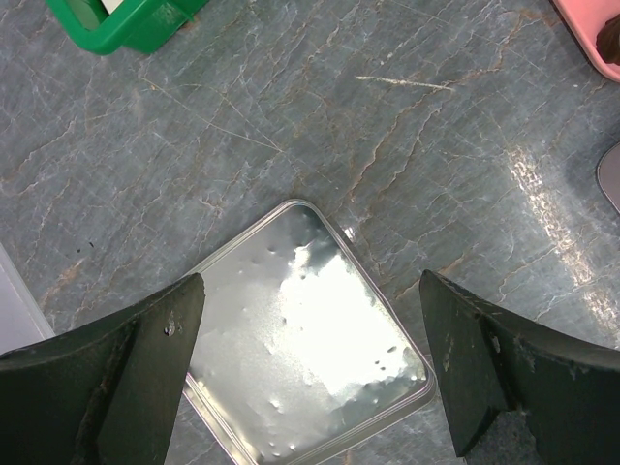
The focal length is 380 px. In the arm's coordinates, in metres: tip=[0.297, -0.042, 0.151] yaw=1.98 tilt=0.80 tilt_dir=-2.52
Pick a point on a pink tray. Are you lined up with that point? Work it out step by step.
Pink tray: pixel (586, 16)
Where the gripper would land if lowered straight down: (353, 240)
Gap right in the picture ≈ 0.145 m
Gap up in the picture ≈ 0.143 m
Picture right, in the arm's axes = (cos(yaw), sin(yaw)) = (cos(1.98), sin(1.98)) = (-0.398, 0.917)
Picture up, in the arm's axes = (-sin(yaw), cos(yaw)) = (-0.917, -0.398)
Move = gap right * picture right + gap up * picture up = 0.145 * (-0.398, 0.917) + 0.143 * (-0.917, -0.398) = (-0.189, 0.076) m
New position = tip + move = (0.297, -0.042) + (-0.189, 0.076) = (0.108, 0.034) m
Length of the move = sqrt((-0.189)^2 + 0.076^2) = 0.204 m
Lined up (within 0.02 m)? 0.204 >= 0.02, so no
